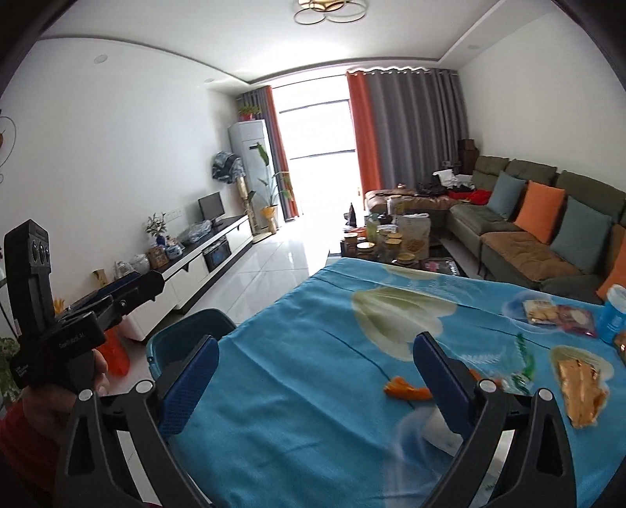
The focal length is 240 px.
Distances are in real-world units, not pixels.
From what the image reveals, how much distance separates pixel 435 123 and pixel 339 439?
4017 millimetres

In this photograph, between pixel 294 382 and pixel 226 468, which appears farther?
pixel 294 382

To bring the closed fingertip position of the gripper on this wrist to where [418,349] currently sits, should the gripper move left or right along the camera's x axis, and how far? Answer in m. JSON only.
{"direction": "right", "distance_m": 0.047}

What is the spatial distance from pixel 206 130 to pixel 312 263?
2315 mm

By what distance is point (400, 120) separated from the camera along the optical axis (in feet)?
9.692

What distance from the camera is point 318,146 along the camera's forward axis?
3621 millimetres

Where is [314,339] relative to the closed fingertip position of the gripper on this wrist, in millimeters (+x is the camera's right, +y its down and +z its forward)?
(-2, 56, 184)

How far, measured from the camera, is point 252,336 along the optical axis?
331 mm

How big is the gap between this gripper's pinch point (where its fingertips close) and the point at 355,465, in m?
0.137

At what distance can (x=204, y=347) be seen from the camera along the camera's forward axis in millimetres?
94

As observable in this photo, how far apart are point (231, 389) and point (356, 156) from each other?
146.15 inches

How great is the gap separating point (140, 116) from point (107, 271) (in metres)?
1.520

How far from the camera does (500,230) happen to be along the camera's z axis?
136.1 cm

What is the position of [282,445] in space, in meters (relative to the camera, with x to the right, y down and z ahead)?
(-0.031, 0.164, 0.181)

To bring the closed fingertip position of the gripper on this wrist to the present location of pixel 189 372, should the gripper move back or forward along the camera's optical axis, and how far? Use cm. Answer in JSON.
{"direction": "back", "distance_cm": 5.2}

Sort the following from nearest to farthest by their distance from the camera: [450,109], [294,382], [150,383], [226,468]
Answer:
1. [150,383]
2. [226,468]
3. [294,382]
4. [450,109]

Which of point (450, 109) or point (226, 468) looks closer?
point (226, 468)

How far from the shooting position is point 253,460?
6.49 inches

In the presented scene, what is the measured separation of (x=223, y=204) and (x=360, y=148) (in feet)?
7.176

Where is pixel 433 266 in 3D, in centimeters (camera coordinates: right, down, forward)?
(55.7, -2.0, 103.6)

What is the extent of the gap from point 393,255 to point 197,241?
1954mm

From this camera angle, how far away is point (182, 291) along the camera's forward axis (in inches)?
71.26

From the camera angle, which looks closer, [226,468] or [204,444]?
[226,468]

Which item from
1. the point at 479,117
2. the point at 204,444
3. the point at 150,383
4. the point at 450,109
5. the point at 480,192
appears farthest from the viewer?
the point at 450,109

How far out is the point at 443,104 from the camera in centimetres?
263.8

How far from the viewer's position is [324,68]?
8.317 ft

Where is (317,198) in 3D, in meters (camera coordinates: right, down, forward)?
(0.038, -1.249, 4.038)
